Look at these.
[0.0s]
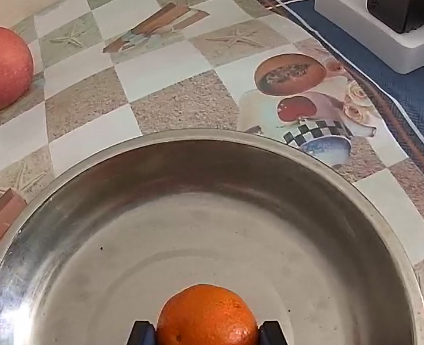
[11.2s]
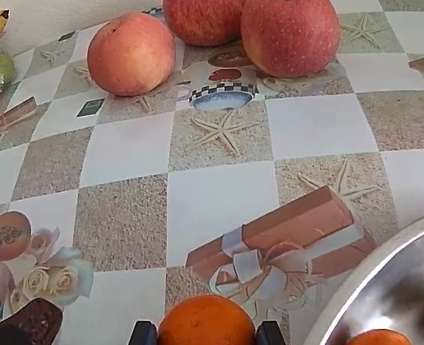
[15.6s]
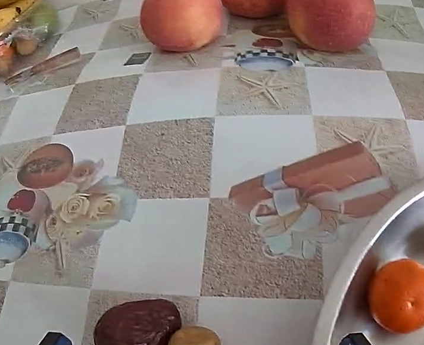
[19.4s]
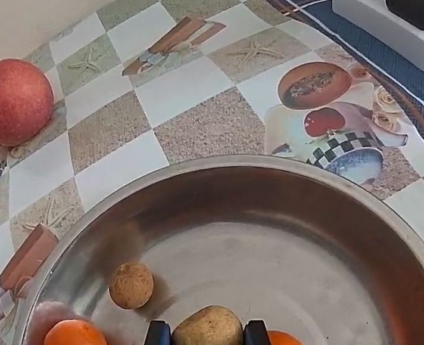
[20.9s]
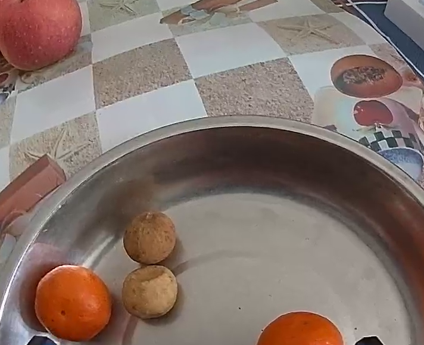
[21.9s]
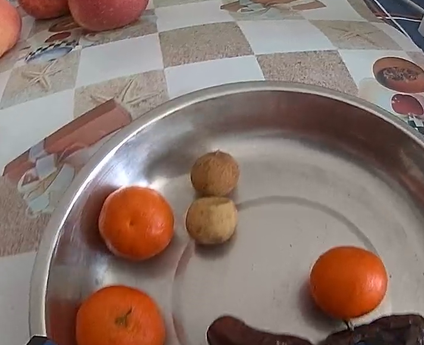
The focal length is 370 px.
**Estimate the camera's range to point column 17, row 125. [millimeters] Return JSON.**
{"value_mm": 237}

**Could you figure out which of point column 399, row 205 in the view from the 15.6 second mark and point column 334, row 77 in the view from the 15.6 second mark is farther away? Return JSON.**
{"value": "point column 334, row 77 in the view from the 15.6 second mark"}

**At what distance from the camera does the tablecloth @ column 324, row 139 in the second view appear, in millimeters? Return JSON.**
{"value_mm": 221}

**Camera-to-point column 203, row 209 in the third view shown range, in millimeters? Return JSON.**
{"value_mm": 215}

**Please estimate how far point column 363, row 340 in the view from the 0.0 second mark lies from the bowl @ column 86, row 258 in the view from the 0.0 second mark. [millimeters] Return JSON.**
{"value_mm": 160}

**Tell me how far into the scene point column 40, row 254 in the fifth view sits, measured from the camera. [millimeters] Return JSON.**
{"value_mm": 158}

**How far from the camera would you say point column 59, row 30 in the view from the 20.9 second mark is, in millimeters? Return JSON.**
{"value_mm": 253}

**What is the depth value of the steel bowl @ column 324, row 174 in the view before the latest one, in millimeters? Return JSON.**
{"value_mm": 178}

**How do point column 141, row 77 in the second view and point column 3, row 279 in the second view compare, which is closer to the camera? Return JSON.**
{"value": "point column 3, row 279 in the second view"}

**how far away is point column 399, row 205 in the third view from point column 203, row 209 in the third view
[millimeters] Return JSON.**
{"value_mm": 111}

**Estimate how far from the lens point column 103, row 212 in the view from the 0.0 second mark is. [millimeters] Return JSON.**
{"value_mm": 209}

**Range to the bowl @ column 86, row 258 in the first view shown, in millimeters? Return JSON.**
{"value_mm": 202}

